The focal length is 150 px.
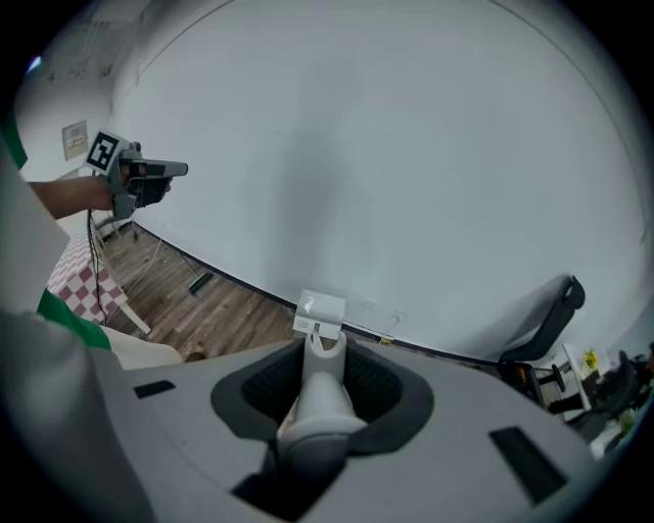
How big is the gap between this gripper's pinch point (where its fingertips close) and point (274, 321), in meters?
1.124

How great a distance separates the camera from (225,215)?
2.895ft

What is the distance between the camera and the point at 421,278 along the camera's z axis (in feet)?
2.324

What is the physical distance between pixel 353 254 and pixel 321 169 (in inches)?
16.64

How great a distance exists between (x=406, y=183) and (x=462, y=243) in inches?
14.39

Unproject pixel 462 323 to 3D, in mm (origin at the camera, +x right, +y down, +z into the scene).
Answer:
(851, 381, 766)

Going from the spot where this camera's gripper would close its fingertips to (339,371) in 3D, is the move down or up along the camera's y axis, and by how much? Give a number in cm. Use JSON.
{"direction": "down", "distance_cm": 2.4}

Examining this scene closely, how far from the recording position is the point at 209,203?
87.0cm

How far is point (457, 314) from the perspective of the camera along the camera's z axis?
74.5 cm

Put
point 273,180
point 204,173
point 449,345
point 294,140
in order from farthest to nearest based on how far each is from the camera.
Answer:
point 449,345
point 204,173
point 273,180
point 294,140

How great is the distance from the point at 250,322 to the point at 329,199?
3.290 ft

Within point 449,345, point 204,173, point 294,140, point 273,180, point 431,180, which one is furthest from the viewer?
point 449,345

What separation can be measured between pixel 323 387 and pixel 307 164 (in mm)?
718

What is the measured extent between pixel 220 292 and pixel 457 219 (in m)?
1.664

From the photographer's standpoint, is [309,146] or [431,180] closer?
[431,180]

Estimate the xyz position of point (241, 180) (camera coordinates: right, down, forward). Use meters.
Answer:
(-0.471, -0.452, 0.714)

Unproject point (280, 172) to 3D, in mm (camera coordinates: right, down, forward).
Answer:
(-223, -424, 638)

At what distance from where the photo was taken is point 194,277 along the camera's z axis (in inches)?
48.15

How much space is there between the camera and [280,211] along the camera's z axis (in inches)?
29.83

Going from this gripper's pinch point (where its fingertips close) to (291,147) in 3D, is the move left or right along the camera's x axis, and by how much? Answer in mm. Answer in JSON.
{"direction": "left", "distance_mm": 151}

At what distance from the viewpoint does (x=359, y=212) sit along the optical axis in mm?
641

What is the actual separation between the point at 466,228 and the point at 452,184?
198 mm

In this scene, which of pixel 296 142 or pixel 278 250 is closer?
pixel 296 142

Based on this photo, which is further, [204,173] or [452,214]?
[204,173]

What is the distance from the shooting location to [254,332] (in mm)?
984

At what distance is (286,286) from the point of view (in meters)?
1.066

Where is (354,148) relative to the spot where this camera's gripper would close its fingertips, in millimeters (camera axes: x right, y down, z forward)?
(104, -491, 398)
